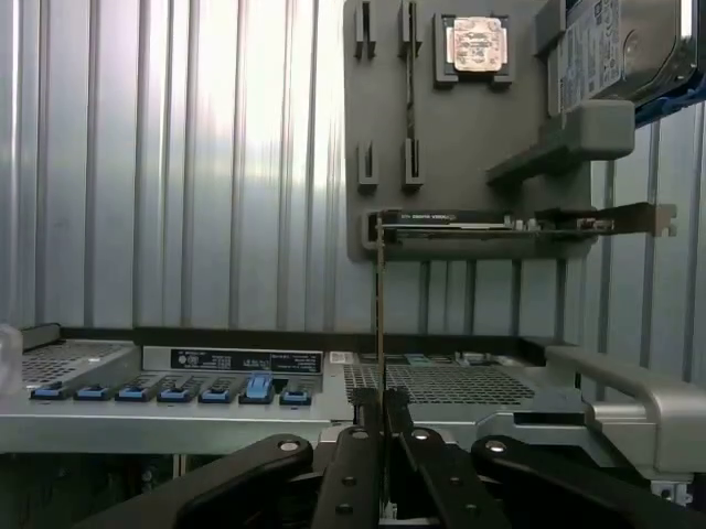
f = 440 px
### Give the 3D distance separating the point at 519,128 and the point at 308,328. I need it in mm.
I get 240 mm.

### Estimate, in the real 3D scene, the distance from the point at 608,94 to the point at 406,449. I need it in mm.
~278 mm

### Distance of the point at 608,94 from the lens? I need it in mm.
I'd say 275 mm.

